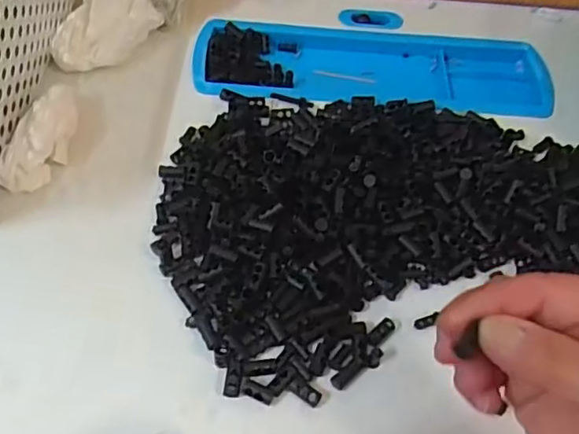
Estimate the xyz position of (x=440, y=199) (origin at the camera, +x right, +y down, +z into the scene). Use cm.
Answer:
(10.3, -1.2, 40.2)

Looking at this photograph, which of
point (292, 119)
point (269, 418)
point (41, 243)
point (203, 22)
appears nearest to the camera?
point (269, 418)

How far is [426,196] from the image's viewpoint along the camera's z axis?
403 mm

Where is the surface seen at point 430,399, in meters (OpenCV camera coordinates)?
(0.081, 0.105, 0.338)

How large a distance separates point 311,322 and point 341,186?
9.7cm

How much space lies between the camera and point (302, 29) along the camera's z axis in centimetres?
52.7

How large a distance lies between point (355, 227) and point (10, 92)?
0.817 ft

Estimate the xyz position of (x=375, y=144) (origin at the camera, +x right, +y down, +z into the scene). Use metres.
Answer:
(0.063, -0.053, 0.430)

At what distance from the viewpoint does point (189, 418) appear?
1.054 feet

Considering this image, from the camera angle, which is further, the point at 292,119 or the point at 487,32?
the point at 487,32

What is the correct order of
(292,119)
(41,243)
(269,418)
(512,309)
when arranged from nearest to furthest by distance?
(512,309), (269,418), (41,243), (292,119)

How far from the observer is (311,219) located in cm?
38.1

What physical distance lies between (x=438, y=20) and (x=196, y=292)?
35.3cm

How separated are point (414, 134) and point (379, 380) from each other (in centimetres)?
18.7

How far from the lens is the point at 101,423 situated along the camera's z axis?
1.053 ft

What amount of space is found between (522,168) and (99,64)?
0.335m

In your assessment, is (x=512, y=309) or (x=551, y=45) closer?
(x=512, y=309)

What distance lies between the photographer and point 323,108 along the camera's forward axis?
1.509 ft

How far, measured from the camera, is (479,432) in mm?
326

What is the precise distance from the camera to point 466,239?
38.5 cm

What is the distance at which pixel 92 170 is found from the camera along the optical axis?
1.365 feet
